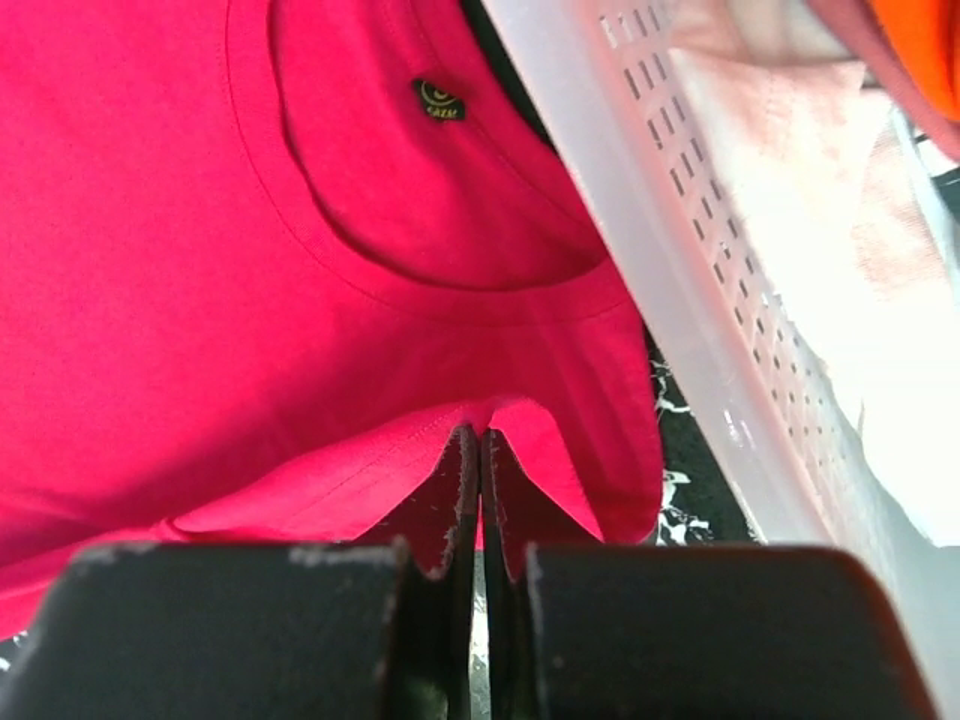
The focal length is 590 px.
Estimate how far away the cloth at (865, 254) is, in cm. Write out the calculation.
Physical size ~ 4.1 cm
Opposite edges: (776, 289), (927, 230)
Size in pixels = sqrt((927 - 776)**2 + (289 - 230)**2) = 162 px
Distance from the camera = focal length * physical size / size in pixels = 590 * 4.1 / 162 = 14.9 cm
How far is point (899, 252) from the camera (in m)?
0.146
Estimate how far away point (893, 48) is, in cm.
13.1
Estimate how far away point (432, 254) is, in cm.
22.6
